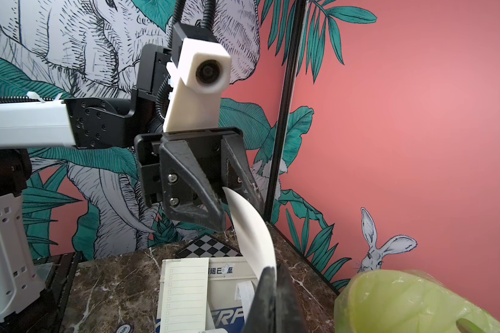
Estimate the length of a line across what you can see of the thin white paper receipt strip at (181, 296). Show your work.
Physical span: about 7.2 cm
Endpoints: (162, 295), (206, 298)
Span in the image = sqrt((206 - 162)^2 + (298 - 295)^2) = 44 px
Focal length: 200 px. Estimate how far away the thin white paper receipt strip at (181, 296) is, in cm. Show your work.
Depth = focal length * physical span / span in the image = 200 * 7.2 / 44 = 32.7 cm
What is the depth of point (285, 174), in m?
0.95
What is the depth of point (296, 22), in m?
0.84
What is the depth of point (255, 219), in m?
0.14
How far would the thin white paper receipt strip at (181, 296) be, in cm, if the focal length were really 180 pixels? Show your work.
Depth = focal length * physical span / span in the image = 180 * 7.2 / 44 = 29.5 cm
